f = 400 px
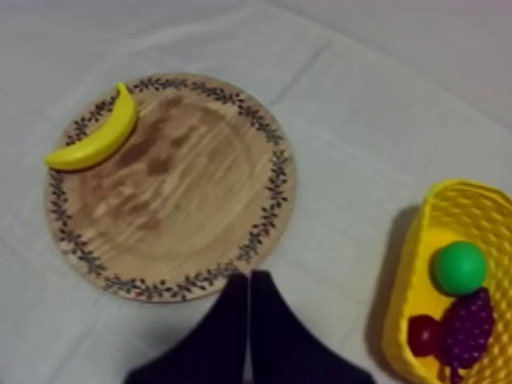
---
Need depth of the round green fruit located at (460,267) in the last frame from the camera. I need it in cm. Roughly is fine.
39
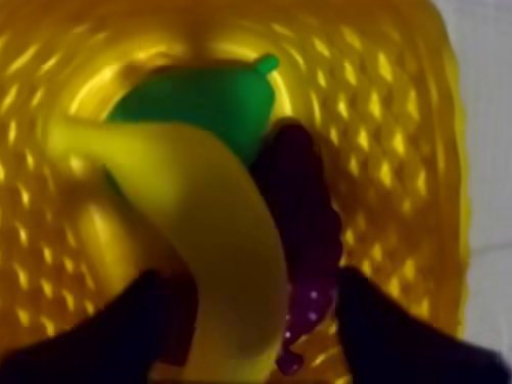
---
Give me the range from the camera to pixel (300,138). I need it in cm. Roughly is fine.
19
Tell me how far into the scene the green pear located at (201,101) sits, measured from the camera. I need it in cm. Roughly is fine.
15
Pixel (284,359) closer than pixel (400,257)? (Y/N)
N
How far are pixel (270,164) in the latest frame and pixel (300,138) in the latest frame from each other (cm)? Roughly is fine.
2
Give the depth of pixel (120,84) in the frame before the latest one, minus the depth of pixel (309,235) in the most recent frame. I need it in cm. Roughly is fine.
33
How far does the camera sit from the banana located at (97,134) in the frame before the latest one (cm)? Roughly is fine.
45
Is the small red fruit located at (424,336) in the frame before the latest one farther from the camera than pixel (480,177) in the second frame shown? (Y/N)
Y
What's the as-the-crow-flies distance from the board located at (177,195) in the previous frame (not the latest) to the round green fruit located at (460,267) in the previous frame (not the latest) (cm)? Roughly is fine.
34
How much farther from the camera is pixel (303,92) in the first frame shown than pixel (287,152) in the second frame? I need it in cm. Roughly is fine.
36
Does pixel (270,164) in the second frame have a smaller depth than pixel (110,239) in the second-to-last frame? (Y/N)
Y
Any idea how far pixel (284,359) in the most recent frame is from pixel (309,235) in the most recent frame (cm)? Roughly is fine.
8
